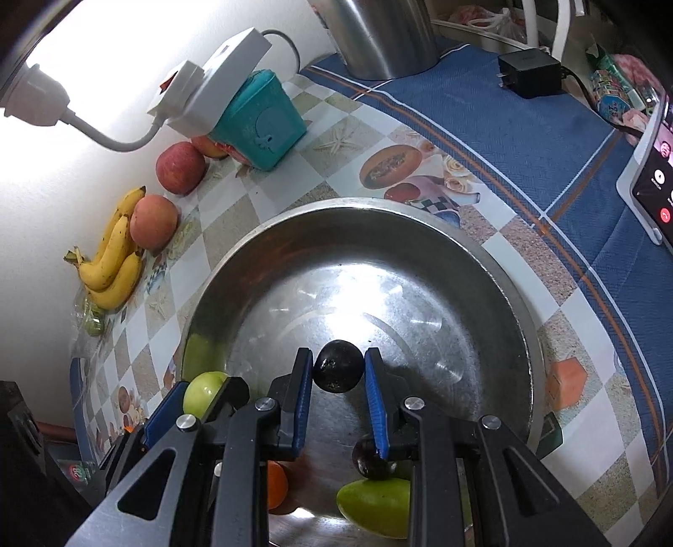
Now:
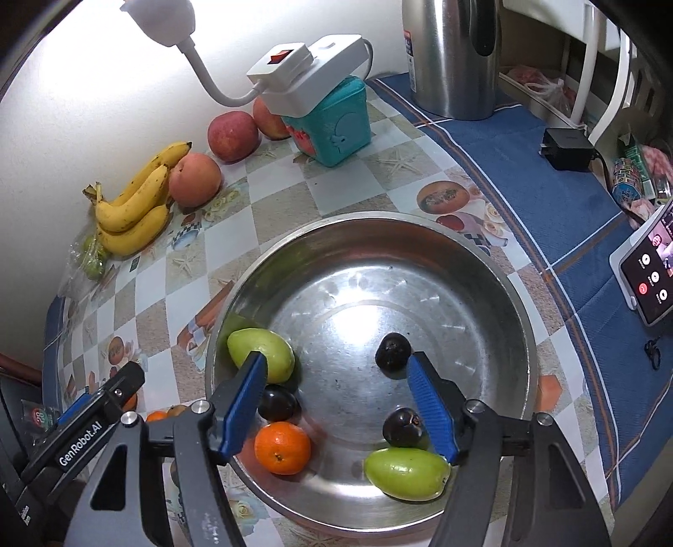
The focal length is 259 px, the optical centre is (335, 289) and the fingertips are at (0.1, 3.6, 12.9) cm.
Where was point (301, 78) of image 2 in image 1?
[195, 94]
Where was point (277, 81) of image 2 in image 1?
[170, 107]
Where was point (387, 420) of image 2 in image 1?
[354, 449]
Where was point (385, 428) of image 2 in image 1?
[354, 458]
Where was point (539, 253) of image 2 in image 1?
[525, 199]
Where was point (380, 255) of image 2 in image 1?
[325, 253]
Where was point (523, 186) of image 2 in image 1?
[486, 127]
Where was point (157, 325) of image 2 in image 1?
[147, 371]
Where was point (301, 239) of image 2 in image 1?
[235, 258]
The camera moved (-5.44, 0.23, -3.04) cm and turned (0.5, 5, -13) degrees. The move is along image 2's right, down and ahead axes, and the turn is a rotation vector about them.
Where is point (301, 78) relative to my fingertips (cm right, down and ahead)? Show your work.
In image 1: (195, 94)
Lens distortion: too large to triangulate
Depth by eye ~ 15.8 cm
Right of the camera ~ -2.7 cm
Down from the camera ~ -17.3 cm
Offset = (right, down, depth) - fingertips = (-2.7, -17.3, 15.8) - (0.1, 3.6, 12.9) = (-2.8, -20.9, 2.9) cm
Between the fingers? no
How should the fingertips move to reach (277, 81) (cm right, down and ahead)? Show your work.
In image 1: (170, 107)
Lens distortion: too large to triangulate
Depth by eye ~ 14.9 cm
Right of the camera ~ -4.5 cm
Down from the camera ~ -16.2 cm
Offset = (right, down, depth) - fingertips = (-4.5, -16.2, 14.9) - (0.1, 3.6, 12.9) = (-4.6, -19.8, 2.0) cm
Between the fingers? no
